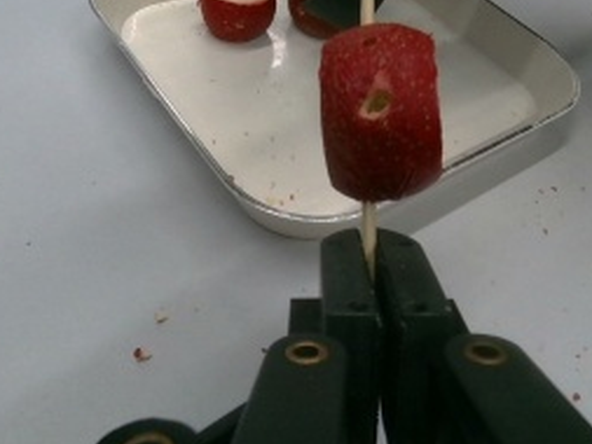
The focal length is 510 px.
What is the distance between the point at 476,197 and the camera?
0.574 ft

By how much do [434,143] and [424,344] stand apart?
3.3 centimetres

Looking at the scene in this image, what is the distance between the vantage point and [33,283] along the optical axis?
0.139 meters

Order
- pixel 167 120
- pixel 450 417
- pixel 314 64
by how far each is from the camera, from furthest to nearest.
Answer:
pixel 314 64 > pixel 167 120 > pixel 450 417

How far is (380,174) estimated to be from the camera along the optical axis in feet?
0.279

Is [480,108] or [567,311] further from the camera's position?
[480,108]

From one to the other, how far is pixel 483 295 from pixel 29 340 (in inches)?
4.97

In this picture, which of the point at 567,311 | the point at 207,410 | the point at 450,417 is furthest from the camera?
the point at 567,311

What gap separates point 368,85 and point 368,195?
19 mm

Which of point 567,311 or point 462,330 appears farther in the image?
point 567,311

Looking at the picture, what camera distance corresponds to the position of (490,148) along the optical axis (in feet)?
0.539

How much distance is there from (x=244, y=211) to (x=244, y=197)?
2.1 centimetres

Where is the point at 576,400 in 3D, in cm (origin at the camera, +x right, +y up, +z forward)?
(7.6, -4.9, 13.3)

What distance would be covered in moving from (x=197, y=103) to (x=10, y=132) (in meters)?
0.062

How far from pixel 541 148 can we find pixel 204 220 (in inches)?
5.20

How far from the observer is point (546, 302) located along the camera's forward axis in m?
0.151

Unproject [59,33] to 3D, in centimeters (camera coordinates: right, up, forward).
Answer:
(-9.3, 7.4, 20.6)

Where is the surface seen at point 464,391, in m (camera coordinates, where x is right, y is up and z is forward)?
(0.021, -0.021, 0.061)

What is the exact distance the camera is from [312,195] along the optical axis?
165 mm

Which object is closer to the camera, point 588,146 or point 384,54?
point 384,54

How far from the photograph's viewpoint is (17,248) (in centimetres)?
14.5

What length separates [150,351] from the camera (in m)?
0.131

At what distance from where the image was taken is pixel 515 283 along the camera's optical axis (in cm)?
15.5
